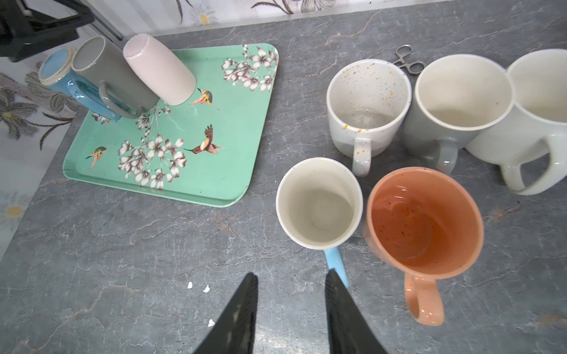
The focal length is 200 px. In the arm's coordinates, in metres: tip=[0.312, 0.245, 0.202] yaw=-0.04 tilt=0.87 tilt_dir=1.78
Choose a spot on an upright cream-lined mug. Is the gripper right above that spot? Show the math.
Upright cream-lined mug: at (319, 211)
Going straight down, the gripper lands at: (328, 264)
Offset right in the picture ≈ -0.008 m
Offset up in the picture ≈ 0.065 m
Picture right, in the arm's axes = (cos(yaw), sin(yaw)) = (cos(-0.04), sin(-0.04)) = (0.999, -0.040)
Picture up, in the arm's axes = (-sin(yaw), cos(yaw)) = (0.040, 0.999)
Move = offset right × picture right + offset up × picture up = -0.008 × (0.999, -0.040) + 0.065 × (0.040, 0.999) = (-0.005, 0.065) m
Goal = tip + move = (0.312, 0.245) + (-0.005, 0.065) = (0.307, 0.310) m
Distance to move = √((-0.005)² + 0.065²) = 0.065 m
Lined up (within 0.02 m)? 0.065 ≥ 0.02, so no
